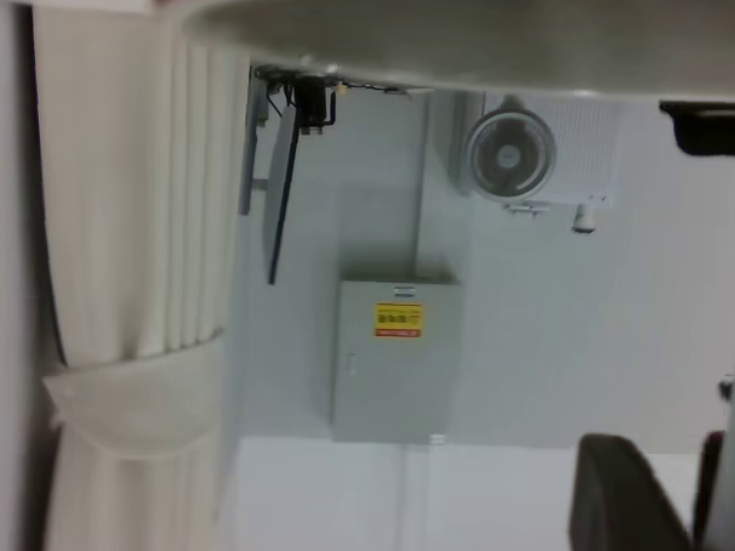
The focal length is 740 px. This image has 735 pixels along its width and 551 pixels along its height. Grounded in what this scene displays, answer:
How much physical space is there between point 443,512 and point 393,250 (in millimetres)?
1205

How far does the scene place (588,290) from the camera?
3.182 metres

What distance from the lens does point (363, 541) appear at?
3.294 meters

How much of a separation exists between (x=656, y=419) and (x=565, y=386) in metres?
0.443

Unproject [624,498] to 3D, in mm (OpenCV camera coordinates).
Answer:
(34, 30, 99)

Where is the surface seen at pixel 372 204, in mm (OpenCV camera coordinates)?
(23, -297, 3079)

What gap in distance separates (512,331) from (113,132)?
269.7 cm

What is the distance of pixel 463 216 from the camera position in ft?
10.193

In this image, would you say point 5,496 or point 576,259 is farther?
point 576,259

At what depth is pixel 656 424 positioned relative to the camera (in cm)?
329.7

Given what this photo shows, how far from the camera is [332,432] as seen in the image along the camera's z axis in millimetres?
3206

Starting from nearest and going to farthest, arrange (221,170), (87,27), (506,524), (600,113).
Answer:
(87,27) → (221,170) → (600,113) → (506,524)

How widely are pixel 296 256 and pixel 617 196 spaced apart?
1.383 m

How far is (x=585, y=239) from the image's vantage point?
3.146 metres

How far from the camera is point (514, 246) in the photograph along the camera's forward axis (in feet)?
10.293

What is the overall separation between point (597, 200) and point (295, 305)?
1.304 meters

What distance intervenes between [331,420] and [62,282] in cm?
260.1

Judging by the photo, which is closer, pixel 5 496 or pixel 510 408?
pixel 5 496

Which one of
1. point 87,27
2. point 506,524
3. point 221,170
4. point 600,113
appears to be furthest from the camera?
point 506,524

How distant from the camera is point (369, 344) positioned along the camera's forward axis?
312.6cm

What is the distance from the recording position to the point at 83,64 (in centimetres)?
64.8

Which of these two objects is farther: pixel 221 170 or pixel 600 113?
pixel 600 113

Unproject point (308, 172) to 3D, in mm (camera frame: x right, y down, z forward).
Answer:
(-242, -423, 3044)
